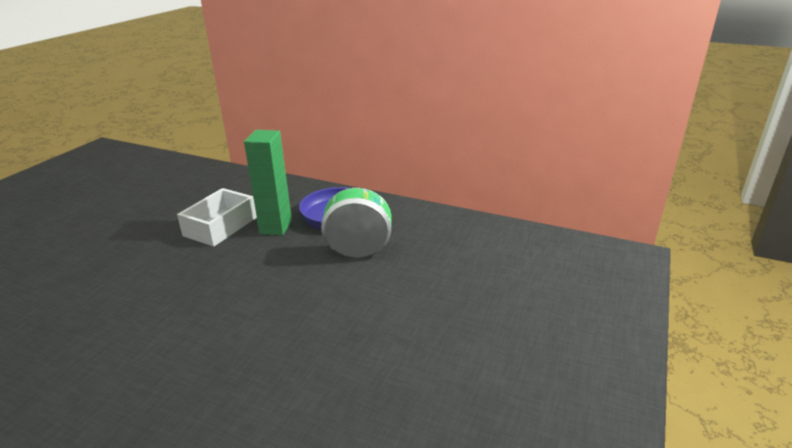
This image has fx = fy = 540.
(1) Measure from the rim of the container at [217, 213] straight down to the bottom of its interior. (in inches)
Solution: 1.2
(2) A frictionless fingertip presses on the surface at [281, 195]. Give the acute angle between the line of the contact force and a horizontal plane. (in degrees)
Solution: 1
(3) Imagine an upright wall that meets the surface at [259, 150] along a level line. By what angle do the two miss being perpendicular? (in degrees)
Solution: 90
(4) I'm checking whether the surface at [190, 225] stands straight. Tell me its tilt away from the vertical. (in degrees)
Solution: 0
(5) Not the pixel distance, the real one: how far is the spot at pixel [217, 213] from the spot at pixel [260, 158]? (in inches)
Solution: 5.9
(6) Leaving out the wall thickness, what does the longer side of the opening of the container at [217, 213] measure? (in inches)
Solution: 3.0
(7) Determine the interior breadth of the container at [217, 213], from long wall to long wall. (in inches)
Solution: 1.9
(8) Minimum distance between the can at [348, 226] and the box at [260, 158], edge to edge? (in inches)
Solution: 2.7
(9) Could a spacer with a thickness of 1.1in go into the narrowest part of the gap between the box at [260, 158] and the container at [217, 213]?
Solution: no
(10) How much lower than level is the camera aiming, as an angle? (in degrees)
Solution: 31
